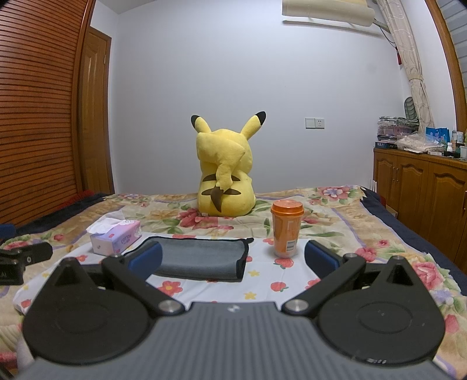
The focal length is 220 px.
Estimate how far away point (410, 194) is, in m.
1.16
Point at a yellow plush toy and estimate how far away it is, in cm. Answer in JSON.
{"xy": [226, 193], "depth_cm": 84.4}
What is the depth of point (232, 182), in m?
0.84
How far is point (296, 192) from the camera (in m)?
1.10
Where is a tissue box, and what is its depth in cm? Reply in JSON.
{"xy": [111, 243], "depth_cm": 50.1}
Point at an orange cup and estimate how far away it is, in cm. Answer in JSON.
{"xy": [287, 212], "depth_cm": 48.8}
